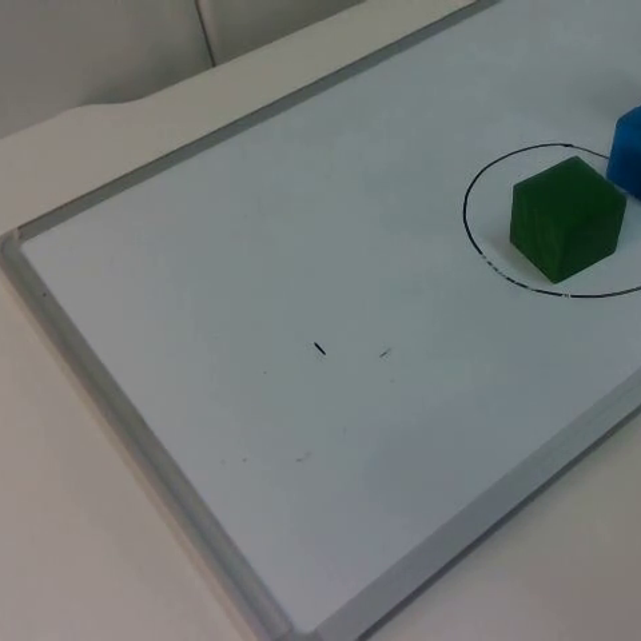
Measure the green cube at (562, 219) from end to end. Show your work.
Actual span: about 7.3 cm
Opposite edges: (514, 245), (618, 191)
Span in pixels = sqrt((618 - 514)^2 + (245 - 191)^2) = 117 px
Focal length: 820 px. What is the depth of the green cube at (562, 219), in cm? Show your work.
Distance from the camera = focal length * actual span / span in pixels = 820 * 7.3 / 117 = 51.2 cm
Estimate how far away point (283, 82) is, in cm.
70.9
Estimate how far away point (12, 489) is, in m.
0.454
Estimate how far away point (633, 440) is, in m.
0.449
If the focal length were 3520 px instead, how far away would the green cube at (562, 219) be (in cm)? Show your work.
Distance from the camera = focal length * actual span / span in pixels = 3520 * 7.3 / 117 = 219.6 cm
